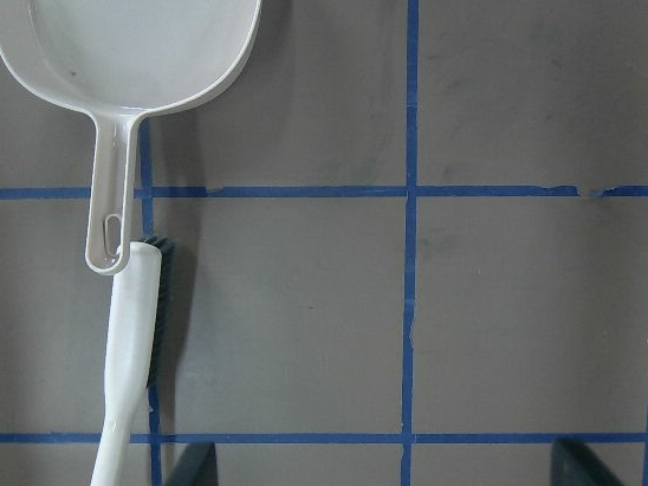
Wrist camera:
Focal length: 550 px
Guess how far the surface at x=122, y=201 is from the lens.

17.5 in

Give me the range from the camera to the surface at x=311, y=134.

19.7 in

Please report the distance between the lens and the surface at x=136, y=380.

18.6 in

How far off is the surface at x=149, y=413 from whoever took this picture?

20.9 in

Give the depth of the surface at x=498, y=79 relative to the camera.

19.2 in

